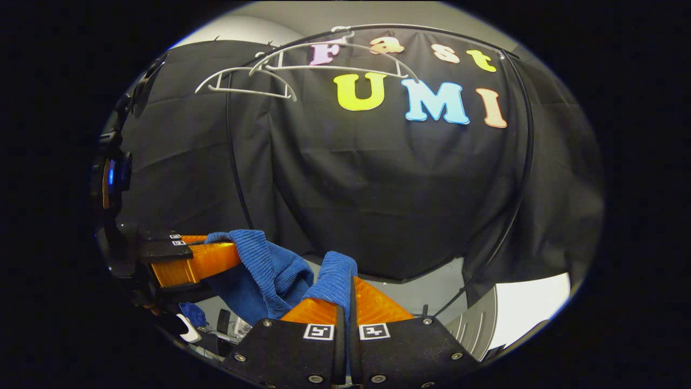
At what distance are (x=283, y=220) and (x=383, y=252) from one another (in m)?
0.682

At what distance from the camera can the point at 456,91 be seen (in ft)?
1.969

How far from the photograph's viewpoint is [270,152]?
0.941 metres

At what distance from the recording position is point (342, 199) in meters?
0.940

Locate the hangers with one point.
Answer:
(280, 75)

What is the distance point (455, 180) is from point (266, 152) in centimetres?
106.8

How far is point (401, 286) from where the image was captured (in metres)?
1.023

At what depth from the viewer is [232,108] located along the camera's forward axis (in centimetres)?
60.6

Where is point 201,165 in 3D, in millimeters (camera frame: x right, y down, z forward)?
(-646, -170, 556)

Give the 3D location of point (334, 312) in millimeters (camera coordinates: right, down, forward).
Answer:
(-7, 79, 85)

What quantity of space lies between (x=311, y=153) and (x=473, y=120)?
35.50 inches

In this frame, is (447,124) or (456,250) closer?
(447,124)

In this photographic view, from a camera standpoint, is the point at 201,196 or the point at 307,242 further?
the point at 307,242

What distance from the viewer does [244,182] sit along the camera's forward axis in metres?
0.801

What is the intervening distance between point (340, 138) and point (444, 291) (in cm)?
131.8

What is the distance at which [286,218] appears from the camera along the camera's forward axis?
108.1 centimetres

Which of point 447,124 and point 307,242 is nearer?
point 447,124

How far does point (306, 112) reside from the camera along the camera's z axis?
82.0 cm
